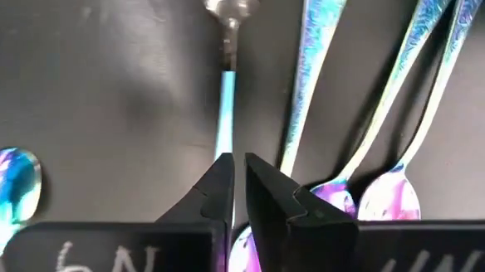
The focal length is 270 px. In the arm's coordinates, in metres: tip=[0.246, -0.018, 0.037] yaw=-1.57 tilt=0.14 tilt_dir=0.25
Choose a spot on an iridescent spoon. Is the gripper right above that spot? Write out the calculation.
Iridescent spoon: pixel (389, 201)
Going straight down, the gripper lands at: (238, 134)
Error right in the image ~ 0.089 m
Error up in the image ~ -0.038 m
Image right, in the arm's axes = (cos(yaw), sin(yaw)) = (cos(-1.57), sin(-1.57)) = (0.001, -1.000)
Image up, in the arm's axes = (-sin(yaw), cos(yaw)) = (1.000, 0.001)
Move = error right * image right + error up * image up = 0.089 * (0.001, -1.000) + (-0.038) * (1.000, 0.001) = (-0.038, -0.089) m
New position = tip + move = (0.246, -0.018) + (-0.038, -0.089) = (0.208, -0.107) m
Distance to move = sqrt((-0.038)**2 + (-0.089)**2) = 0.097 m
Lined up (within 0.02 m)? 0.097 >= 0.02, so no
